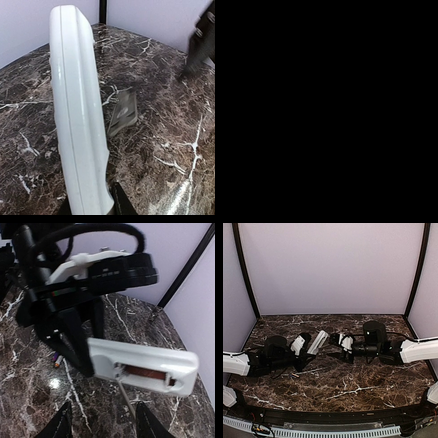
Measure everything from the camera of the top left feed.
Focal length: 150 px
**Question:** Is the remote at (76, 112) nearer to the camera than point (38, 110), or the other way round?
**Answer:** the remote at (76, 112)

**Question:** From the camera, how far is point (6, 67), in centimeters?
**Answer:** 42.5 centimeters

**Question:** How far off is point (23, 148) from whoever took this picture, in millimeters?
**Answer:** 253 millimeters

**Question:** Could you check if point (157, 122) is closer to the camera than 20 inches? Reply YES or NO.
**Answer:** YES

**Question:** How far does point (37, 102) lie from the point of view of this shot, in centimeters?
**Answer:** 33.4 centimeters

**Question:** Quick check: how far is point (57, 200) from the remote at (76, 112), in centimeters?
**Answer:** 21.3 centimeters

